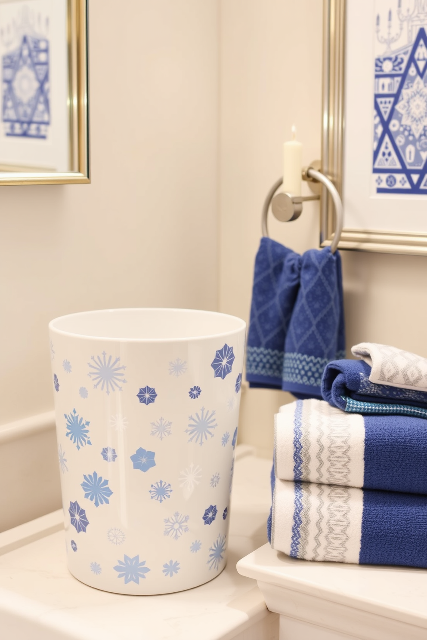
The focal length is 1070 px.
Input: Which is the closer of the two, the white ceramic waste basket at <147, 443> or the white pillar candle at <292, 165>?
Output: The white ceramic waste basket
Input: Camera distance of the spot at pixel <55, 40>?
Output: 1.32 meters
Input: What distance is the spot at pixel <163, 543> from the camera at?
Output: 1.18 meters
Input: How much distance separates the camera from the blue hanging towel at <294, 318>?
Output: 1.46 meters
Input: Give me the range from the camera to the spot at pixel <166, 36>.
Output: 1.50 meters
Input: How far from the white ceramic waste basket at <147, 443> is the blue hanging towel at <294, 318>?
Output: 0.38 meters
